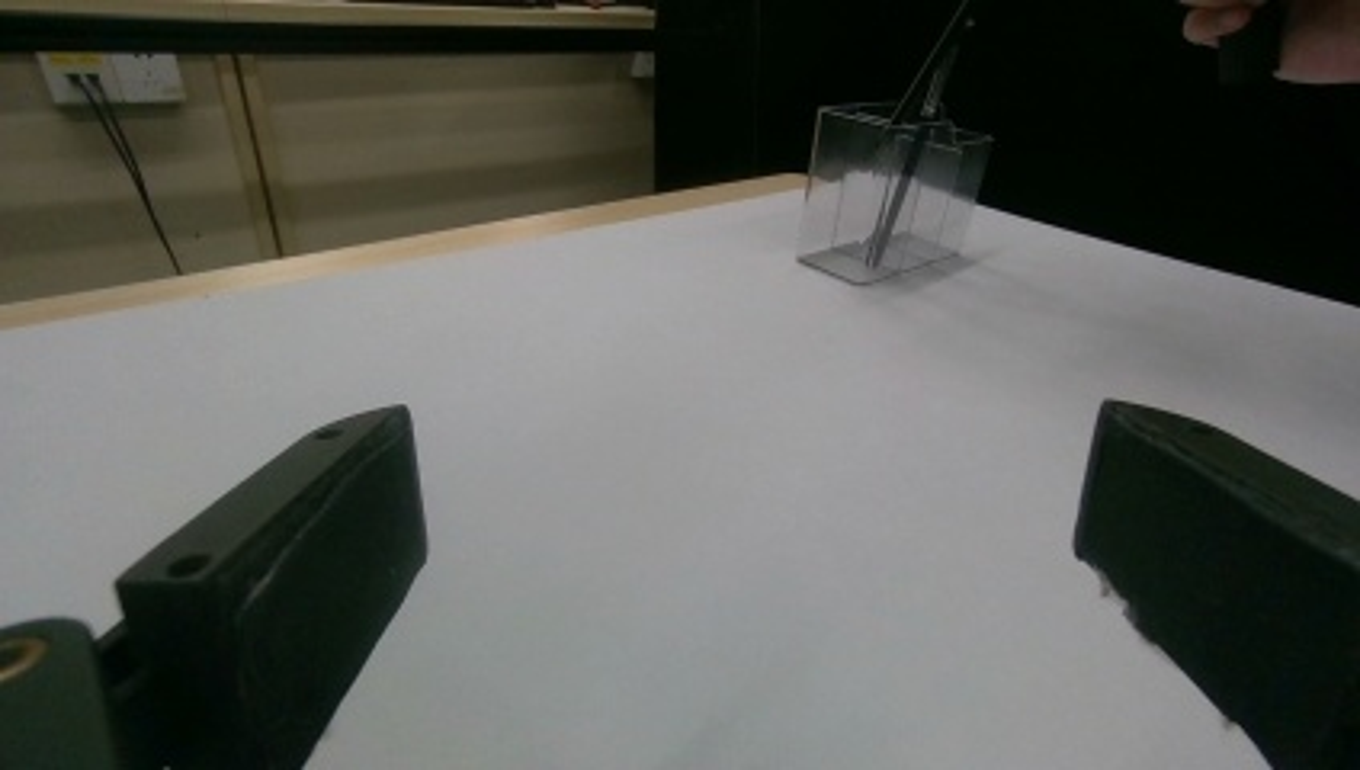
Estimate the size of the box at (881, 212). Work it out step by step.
Actual size ≈ 9.8 cm
Edge pixels: (861, 285), (906, 127)
Size in the image = √((906 − 861)² + (285 − 127)²) = 164 px
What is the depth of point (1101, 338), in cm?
40.8
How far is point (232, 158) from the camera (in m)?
1.286
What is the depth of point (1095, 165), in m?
0.954
